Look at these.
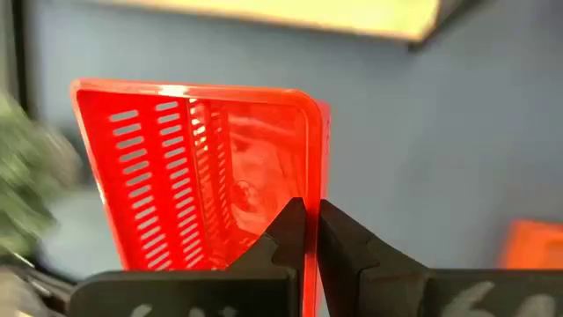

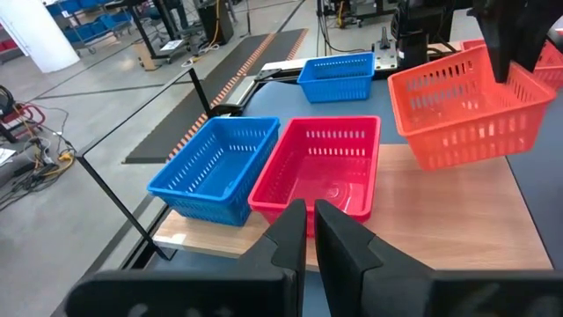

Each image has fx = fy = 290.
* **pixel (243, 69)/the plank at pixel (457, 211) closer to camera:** plank at pixel (457, 211)
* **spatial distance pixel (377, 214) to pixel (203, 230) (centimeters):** 20.7
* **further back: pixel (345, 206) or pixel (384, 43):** pixel (384, 43)
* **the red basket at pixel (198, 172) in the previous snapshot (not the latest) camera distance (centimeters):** 17.5
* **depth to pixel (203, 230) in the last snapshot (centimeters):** 35.0
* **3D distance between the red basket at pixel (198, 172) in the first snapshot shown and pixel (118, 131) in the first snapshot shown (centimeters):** 5.1
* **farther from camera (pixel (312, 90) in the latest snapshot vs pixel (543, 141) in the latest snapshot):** pixel (312, 90) in the latest snapshot
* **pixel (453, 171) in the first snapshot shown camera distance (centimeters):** 25.9
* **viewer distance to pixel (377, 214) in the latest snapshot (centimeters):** 31.2
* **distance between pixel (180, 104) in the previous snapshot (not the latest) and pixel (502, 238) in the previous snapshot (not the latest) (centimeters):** 29.9
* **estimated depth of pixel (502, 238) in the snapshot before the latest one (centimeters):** 26.1
